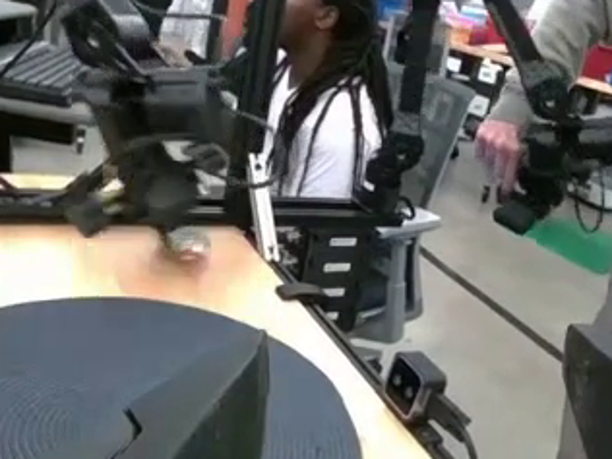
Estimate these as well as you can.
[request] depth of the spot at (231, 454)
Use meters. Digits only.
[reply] 0.084
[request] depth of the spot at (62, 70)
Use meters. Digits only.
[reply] 1.137
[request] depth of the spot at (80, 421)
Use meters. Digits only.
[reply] 0.464
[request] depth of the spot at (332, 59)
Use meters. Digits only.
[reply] 1.383
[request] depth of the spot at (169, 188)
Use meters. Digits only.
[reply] 0.673
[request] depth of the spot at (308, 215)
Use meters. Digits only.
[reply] 0.934
